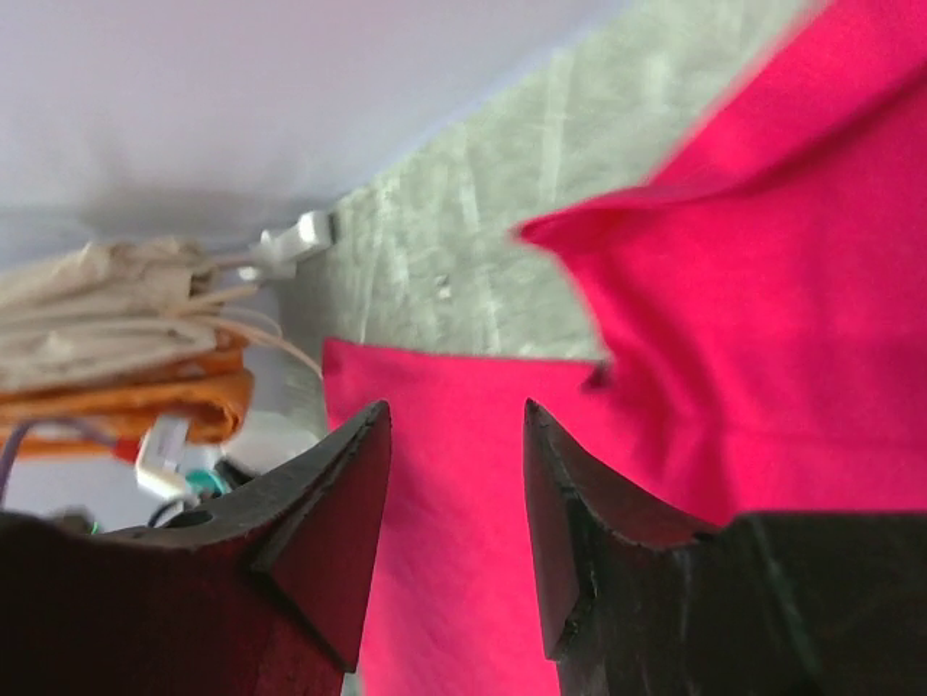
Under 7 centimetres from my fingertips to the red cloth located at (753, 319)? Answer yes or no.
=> no
